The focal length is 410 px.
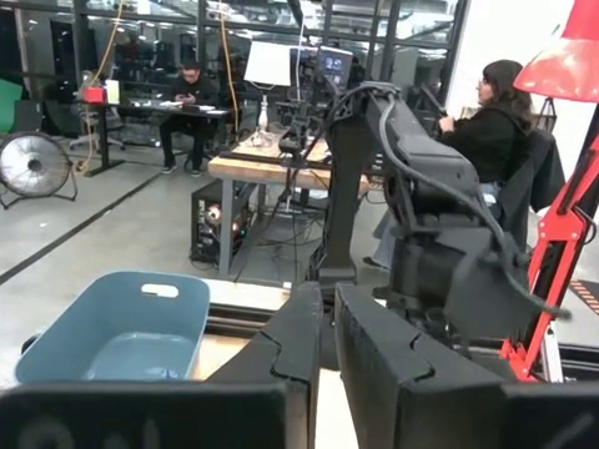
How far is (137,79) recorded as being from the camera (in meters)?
3.98

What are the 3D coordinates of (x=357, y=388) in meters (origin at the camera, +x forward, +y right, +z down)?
(0.083, 0.012, 0.034)

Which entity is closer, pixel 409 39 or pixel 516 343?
pixel 516 343

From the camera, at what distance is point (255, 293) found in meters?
0.85

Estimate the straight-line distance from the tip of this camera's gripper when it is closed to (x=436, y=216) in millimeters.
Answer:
269

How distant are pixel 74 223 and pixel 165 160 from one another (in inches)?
59.06

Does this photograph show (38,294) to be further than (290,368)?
Yes

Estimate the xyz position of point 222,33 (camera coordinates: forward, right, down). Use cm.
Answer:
(418.0, -80.0, -198.8)

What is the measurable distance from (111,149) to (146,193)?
160.6 cm

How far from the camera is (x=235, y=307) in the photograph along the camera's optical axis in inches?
30.56

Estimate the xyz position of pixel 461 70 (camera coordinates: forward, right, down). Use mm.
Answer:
(4275, 1697, -1621)

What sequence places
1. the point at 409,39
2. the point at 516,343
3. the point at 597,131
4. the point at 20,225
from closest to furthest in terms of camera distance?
the point at 597,131 < the point at 516,343 < the point at 20,225 < the point at 409,39

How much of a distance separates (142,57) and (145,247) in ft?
8.49

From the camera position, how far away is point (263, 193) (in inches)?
119.90

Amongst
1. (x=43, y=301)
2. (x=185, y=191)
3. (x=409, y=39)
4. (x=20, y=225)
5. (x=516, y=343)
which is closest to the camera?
(x=516, y=343)

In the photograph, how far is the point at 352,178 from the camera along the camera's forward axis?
0.60 m

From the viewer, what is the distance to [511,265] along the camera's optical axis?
300 millimetres

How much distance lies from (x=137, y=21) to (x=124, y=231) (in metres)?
2.62

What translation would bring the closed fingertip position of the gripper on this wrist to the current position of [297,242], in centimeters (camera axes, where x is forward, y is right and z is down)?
(266.0, -2.3, 10.4)

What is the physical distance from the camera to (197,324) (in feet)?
2.19

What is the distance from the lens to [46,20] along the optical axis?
14.447 ft

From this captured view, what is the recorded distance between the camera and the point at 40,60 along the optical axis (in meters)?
4.52

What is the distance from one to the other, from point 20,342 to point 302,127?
163.8 cm

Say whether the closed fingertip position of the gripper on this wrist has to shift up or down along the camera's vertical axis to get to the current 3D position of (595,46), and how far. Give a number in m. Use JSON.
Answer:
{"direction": "up", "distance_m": 0.222}

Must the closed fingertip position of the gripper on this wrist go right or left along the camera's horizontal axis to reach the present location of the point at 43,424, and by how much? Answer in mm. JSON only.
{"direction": "left", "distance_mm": 31}

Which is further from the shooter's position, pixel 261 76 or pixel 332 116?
pixel 261 76

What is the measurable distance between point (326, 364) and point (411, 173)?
0.43m
